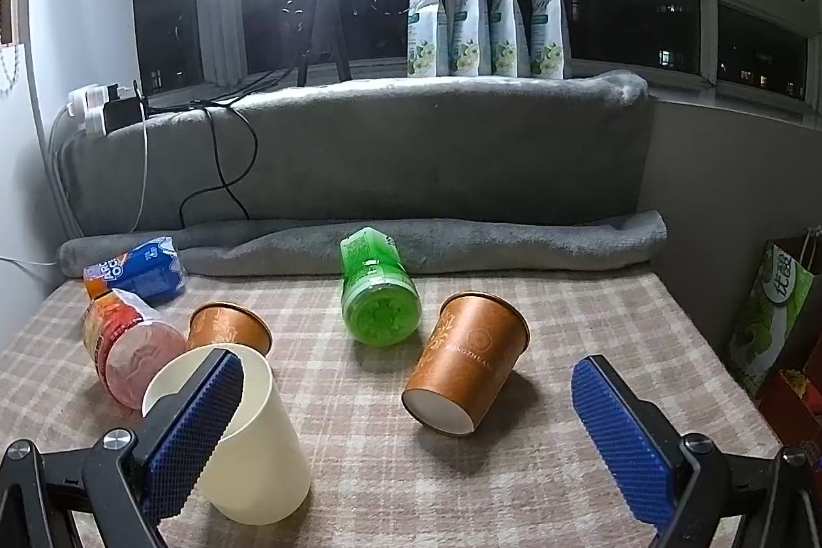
true width of the cup seen at [479, 337]: 5.8 cm
farther object (the grey blanket seen at [435, 246] | the green bottle seen at [381, 299]): the grey blanket
